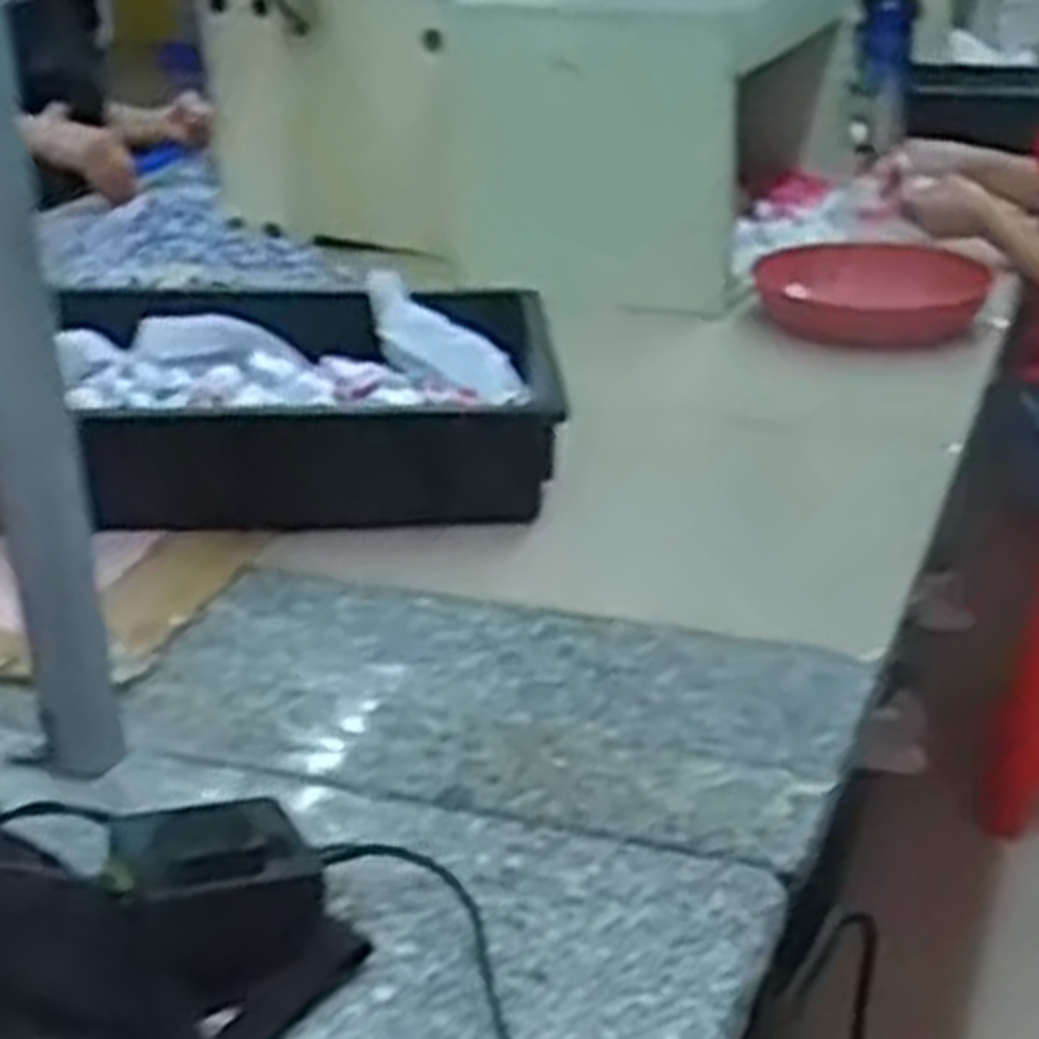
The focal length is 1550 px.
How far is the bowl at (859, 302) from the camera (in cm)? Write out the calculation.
Opposite edges: (753, 290), (991, 290)
Real size ≈ 24.1 cm
Size in the image = 991 - 753 = 238 px
Depth = focal length · real size / size in the image = 1550 · 24.1 / 238 = 157.0 cm
